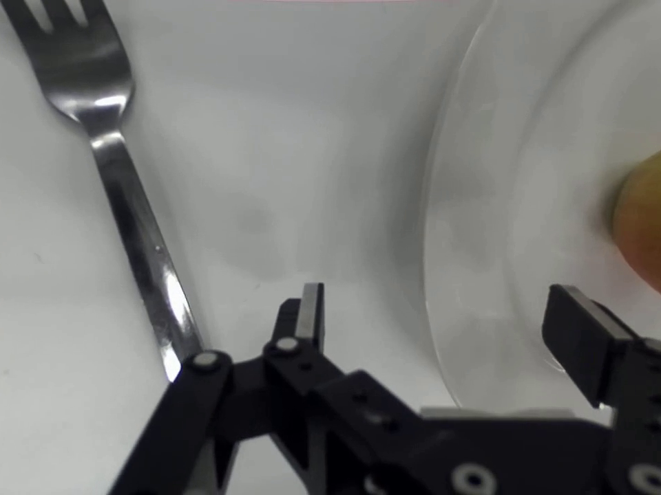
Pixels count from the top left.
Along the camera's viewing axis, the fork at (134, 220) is 15.0 centimeters out.
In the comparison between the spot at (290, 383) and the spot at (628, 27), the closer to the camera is the spot at (290, 383).
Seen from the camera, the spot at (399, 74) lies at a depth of 16.4 centimeters.
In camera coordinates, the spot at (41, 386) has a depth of 16.0 centimeters.
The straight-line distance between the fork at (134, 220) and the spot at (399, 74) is 10.1 centimeters.
